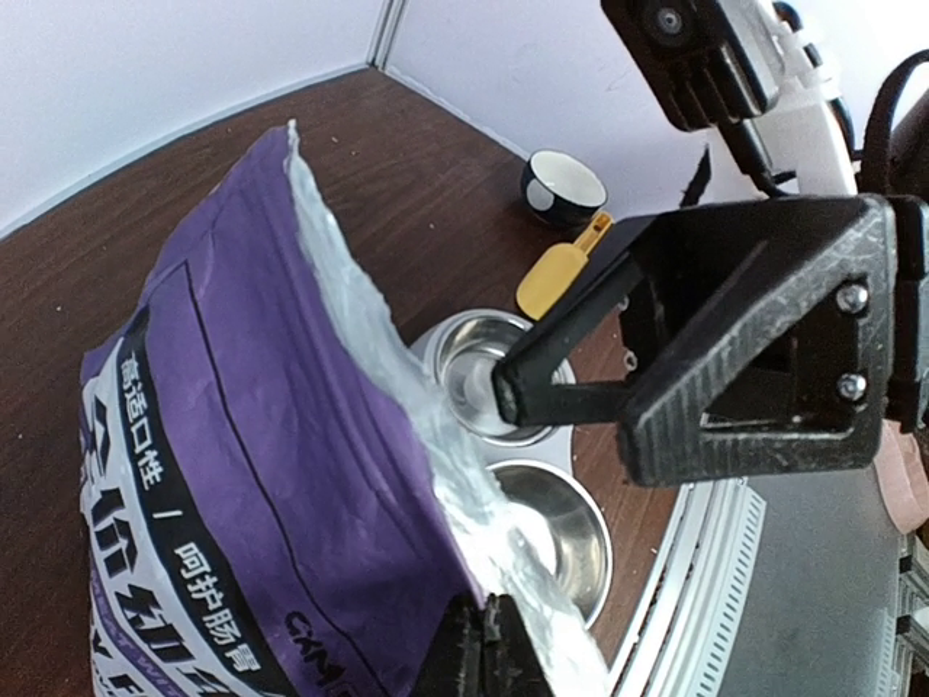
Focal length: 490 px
Does the small dark cup at x=562, y=192 measure less than 200 mm from side to side? (yes/no)
Yes
What is the distance between the camera and the small dark cup at x=562, y=192 (mm)?
591 mm
How far away from the viewer does the yellow scoop at x=556, y=269 sit (mm)?
533 mm
